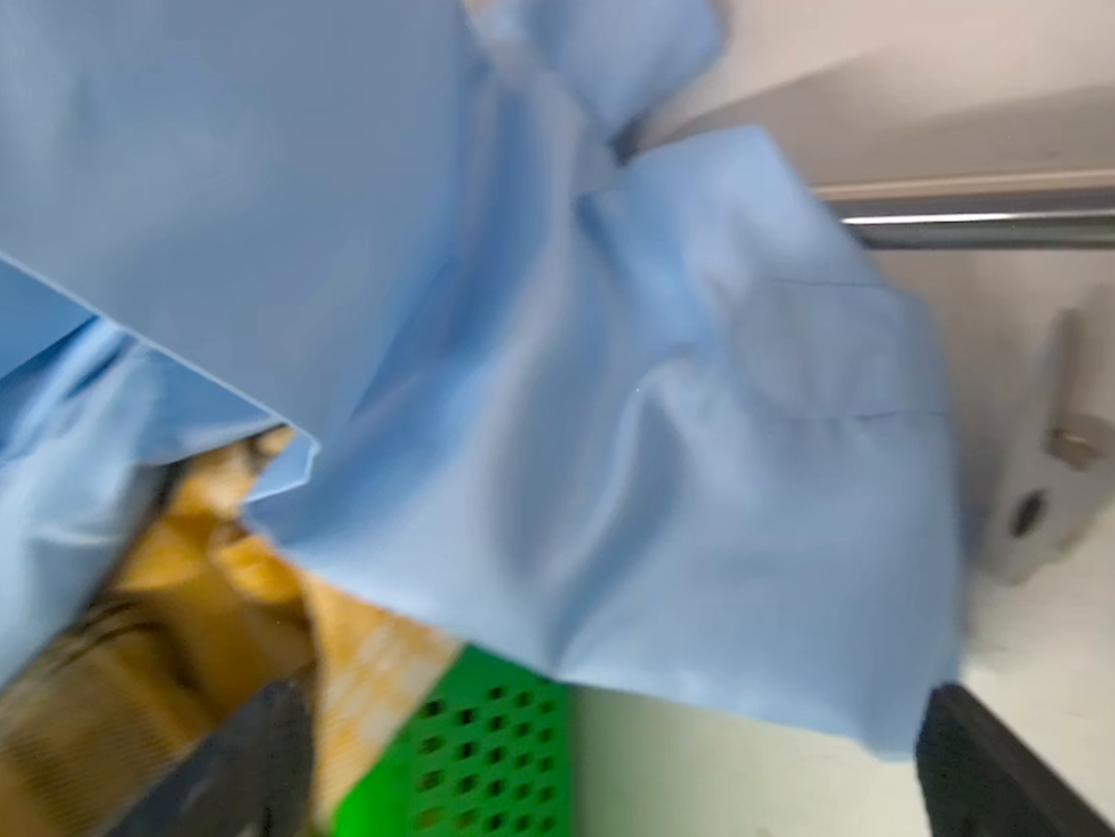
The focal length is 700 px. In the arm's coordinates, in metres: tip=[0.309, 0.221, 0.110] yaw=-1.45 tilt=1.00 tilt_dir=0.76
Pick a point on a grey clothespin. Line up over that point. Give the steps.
Grey clothespin: at (1069, 462)
Going straight down, the gripper lands at: (905, 647)
Offset right in the image ≈ 0.040 m
Offset up in the image ≈ 0.038 m
Image right, in the arm's axes = (cos(yaw), sin(yaw)) = (cos(-1.45), sin(-1.45)) = (0.121, -0.993)
Image up, in the arm's axes = (-sin(yaw), cos(yaw)) = (0.993, 0.121)
Move = offset right × image right + offset up × image up = 0.040 × (0.121, -0.993) + 0.038 × (0.993, 0.121) = (0.043, -0.035) m
Target = tip + move = (0.309, 0.221) + (0.043, -0.035) = (0.352, 0.186) m
Length of the move = √(0.043² + (-0.035)²) = 0.055 m
Already lined up (within 0.02 m)? 0.055 ≥ 0.02, so no
